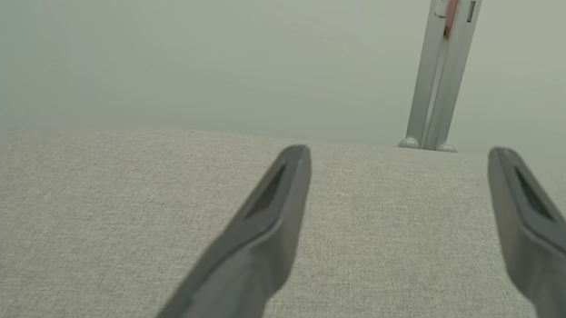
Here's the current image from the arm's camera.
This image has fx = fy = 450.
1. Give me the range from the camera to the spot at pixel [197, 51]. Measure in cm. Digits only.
76.6
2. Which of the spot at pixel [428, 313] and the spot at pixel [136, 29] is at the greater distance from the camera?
spot at pixel [136, 29]
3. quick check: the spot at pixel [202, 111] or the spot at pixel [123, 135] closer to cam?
spot at pixel [123, 135]
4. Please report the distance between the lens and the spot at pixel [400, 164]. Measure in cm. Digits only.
44.7
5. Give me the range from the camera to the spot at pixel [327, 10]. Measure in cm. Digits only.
70.7
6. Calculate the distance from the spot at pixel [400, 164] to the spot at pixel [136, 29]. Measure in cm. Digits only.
51.5
